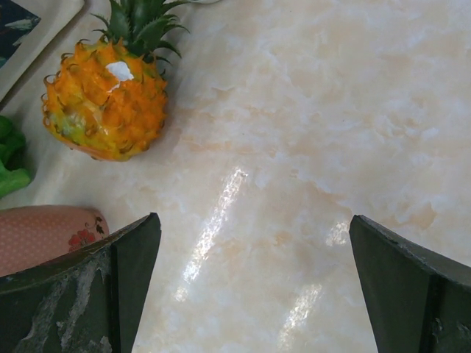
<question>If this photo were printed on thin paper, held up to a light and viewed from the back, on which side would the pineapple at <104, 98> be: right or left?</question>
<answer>Right</answer>
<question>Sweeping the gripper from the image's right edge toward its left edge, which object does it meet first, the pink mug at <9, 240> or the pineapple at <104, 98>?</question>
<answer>The pineapple</answer>
